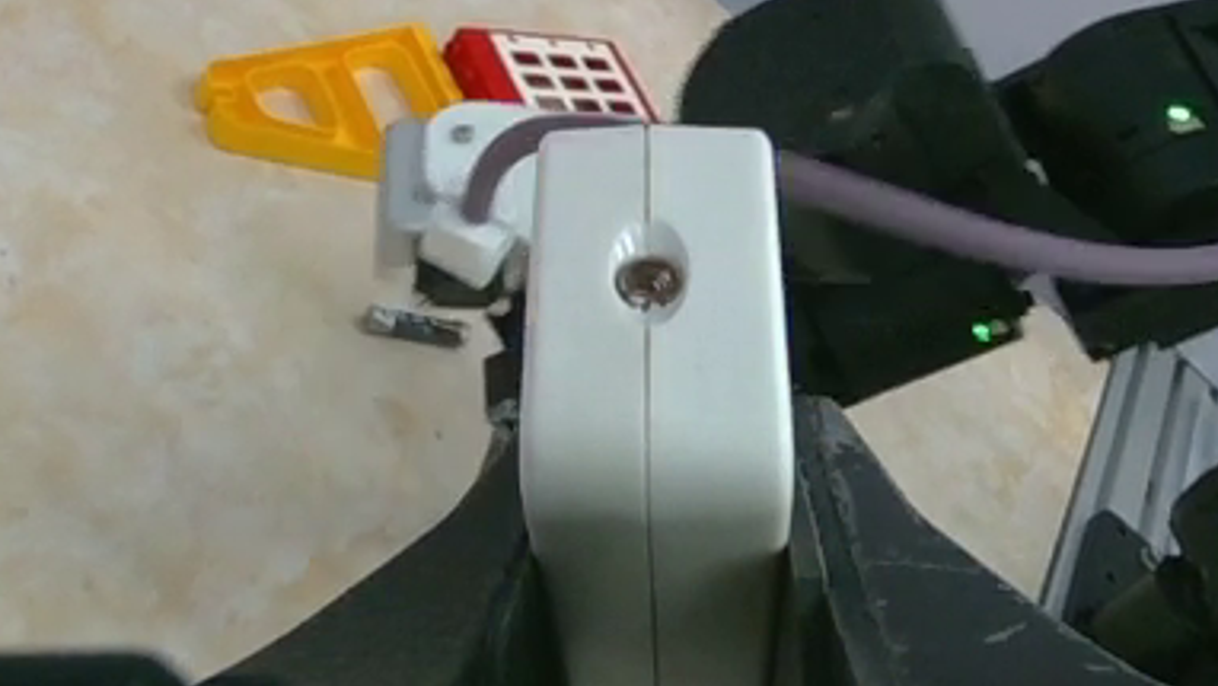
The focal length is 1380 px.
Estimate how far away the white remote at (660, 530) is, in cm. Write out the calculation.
Physical size ≈ 1.9 cm
Edge pixels: (531, 533), (789, 528)
Apparent size = sqrt((789 - 531)^2 + (533 - 528)^2) = 258 px
Depth = focal length * physical size / apparent size = 1380 * 1.9 / 258 = 10.2 cm
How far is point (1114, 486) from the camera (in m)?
0.767
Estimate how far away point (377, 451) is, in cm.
50.3
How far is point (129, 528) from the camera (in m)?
0.431
